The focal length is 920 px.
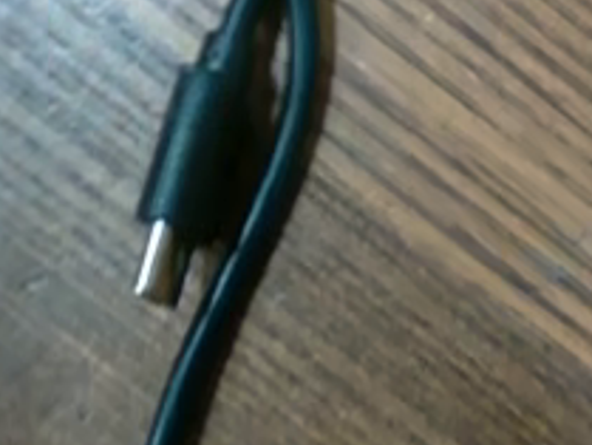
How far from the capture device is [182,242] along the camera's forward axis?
0.098 metres

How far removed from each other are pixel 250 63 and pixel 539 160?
0.032 m

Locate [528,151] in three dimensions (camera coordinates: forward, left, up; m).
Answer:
(0.098, -0.025, 0.008)

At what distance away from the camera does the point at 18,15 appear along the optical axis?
0.102 meters

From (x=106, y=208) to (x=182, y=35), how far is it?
0.020 meters

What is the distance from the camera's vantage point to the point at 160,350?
100 millimetres

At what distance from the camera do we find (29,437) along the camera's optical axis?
101mm

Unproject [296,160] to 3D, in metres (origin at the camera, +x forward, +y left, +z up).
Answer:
(0.098, 0.000, 0.006)

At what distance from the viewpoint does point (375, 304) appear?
0.323 feet

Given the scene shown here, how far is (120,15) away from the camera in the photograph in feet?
0.332

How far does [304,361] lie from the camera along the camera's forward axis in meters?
0.099

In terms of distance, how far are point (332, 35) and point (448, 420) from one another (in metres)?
0.043

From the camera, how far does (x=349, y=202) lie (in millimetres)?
99

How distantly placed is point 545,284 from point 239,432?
3.7 centimetres

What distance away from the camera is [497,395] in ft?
0.319

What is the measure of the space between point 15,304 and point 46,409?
0.012 metres

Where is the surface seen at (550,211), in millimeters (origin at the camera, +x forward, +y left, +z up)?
(97, -28, 1)
